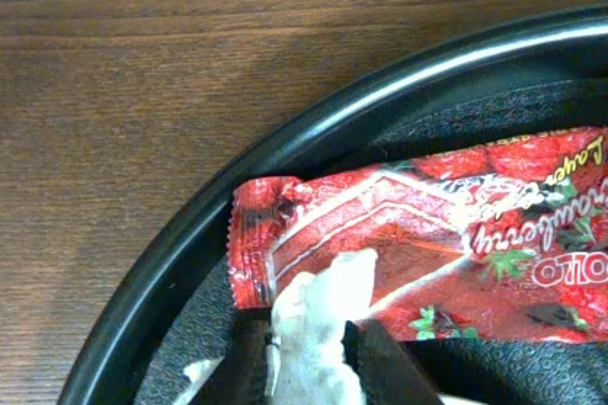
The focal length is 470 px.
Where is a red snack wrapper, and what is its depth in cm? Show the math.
Location: (546, 235)
Endpoints: (464, 149), (496, 339)
Apparent size = √((496 − 464)² + (339 − 149)²) = 193 px
Actual size ≈ 5.1 cm
Distance = focal length × actual size ÷ apparent size = 470 × 5.1 ÷ 193 = 12.4 cm
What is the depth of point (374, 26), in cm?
15.2
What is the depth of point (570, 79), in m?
0.138
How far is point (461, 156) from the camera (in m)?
0.134
